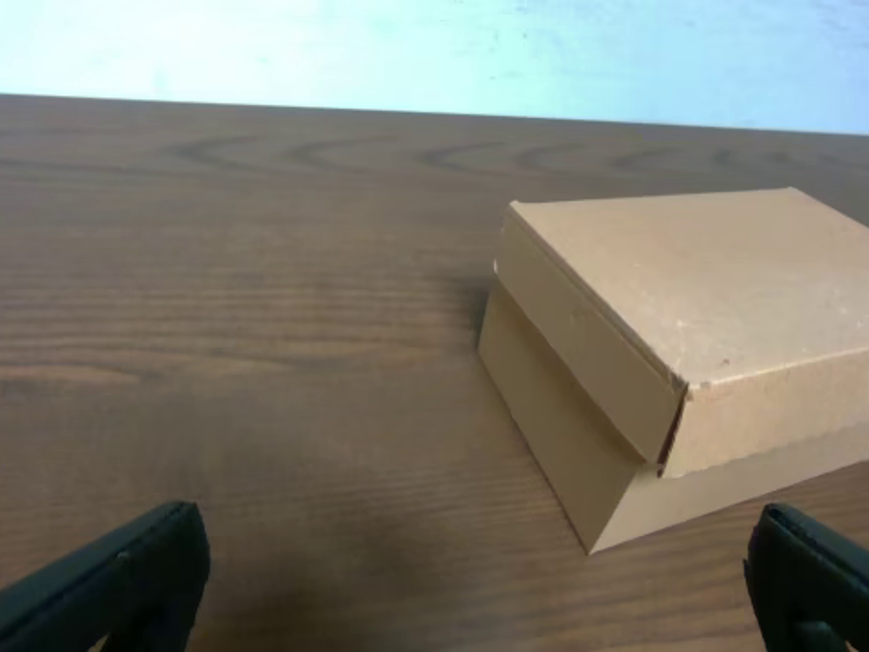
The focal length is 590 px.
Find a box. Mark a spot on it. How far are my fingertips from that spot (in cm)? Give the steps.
Where the fingertips would meet: at (467, 535), depth ≈ 9.5 cm
Box: at (725, 337), depth ≈ 20.7 cm
Ahead = object depth - fingertip depth = 20.7 - 9.5 = 11.2 cm
Right of the fingertips ≈ 9.0 cm
Down from the fingertips ≈ -3.0 cm
Total distance = sqrt(ahead^2 + right^2 + down^2) = sqrt(11.2^2 + 9.0^2 + (-3.0)^2) = 14.7 cm
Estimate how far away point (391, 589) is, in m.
0.234
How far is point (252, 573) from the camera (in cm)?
23.0
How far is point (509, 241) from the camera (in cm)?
27.4
